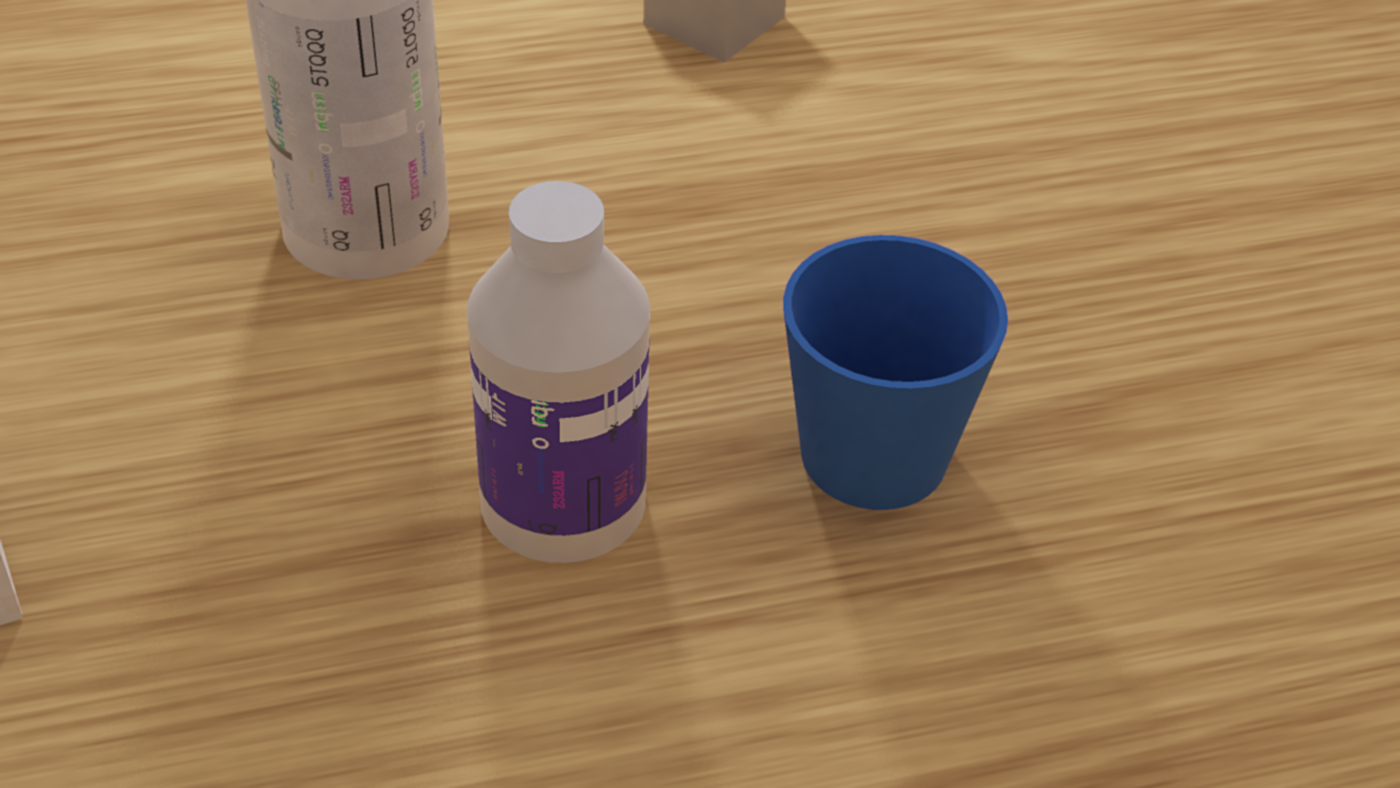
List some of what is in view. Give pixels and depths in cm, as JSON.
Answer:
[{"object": "bottle", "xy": [560, 382], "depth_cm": 62.2}]

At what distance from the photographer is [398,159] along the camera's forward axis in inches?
29.65

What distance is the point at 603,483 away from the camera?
663 mm

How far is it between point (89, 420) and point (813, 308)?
27.7 cm

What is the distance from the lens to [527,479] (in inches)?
25.90

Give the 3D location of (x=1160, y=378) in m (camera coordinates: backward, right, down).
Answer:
(-0.764, 0.183, -0.006)

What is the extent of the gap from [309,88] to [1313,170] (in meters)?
0.444

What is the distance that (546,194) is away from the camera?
616 millimetres

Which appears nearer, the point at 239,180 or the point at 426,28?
the point at 426,28

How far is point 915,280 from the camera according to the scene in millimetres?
709

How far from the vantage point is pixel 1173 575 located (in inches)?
27.28

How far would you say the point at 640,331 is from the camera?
2.074 feet

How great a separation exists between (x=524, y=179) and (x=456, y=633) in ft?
0.813

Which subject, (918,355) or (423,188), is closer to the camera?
(918,355)

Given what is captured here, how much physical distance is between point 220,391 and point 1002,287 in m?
0.319

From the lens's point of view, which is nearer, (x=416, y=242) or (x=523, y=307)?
(x=523, y=307)

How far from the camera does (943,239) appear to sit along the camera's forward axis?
0.819m

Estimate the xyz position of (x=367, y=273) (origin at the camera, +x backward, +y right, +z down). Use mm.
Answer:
(-787, -136, -49)
